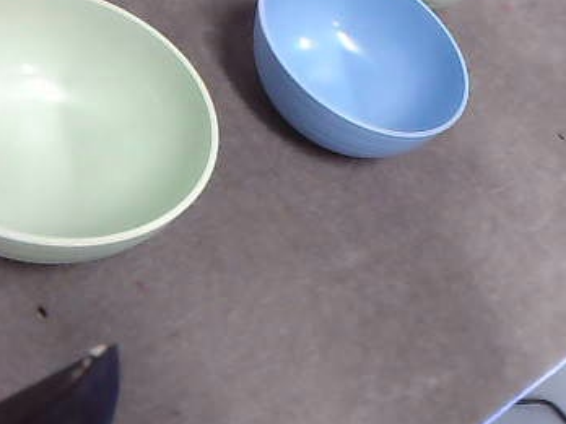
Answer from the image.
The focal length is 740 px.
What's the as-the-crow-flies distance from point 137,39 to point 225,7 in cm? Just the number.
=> 12.4
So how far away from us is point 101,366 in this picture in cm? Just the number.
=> 10.6
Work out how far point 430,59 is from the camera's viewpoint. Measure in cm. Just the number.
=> 48.6
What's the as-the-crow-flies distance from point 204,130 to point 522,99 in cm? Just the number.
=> 30.6
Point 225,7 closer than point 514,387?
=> Nope
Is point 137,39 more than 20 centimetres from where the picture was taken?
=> Yep
